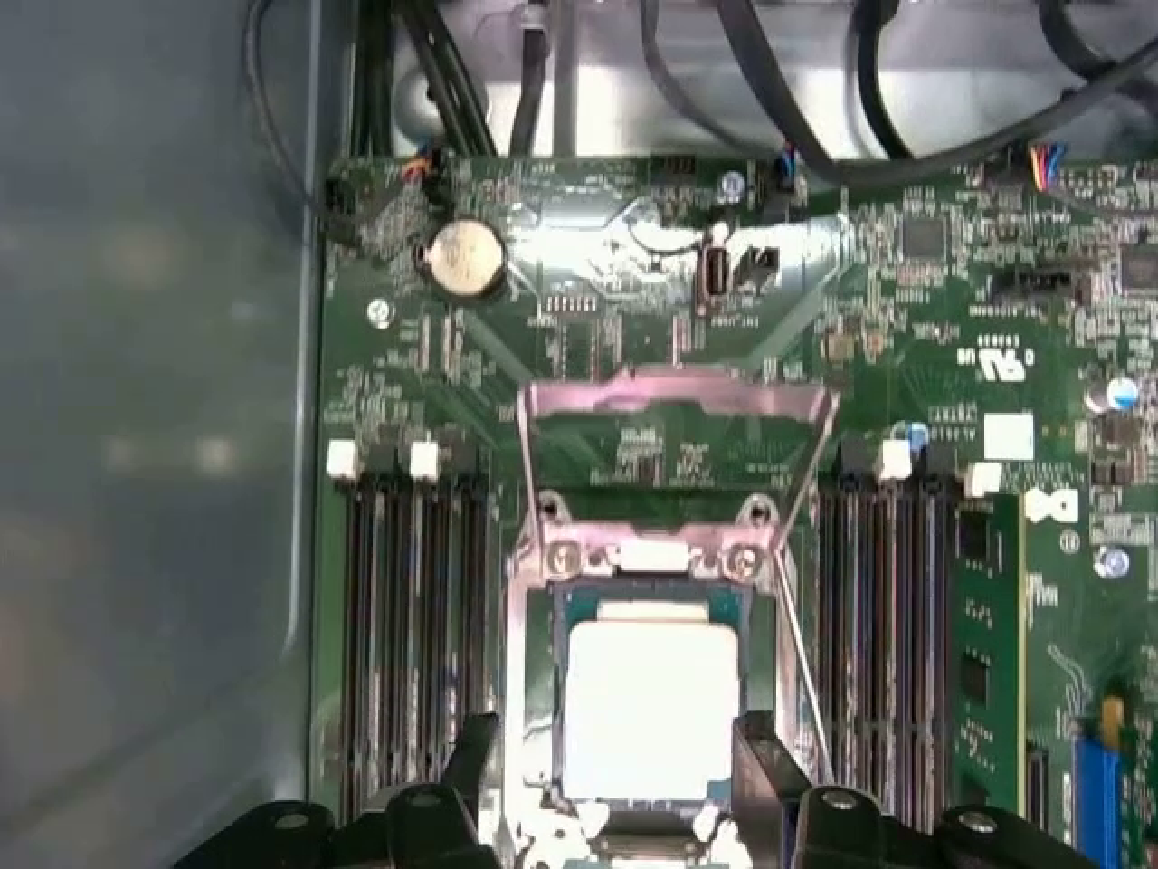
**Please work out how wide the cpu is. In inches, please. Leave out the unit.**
1.7

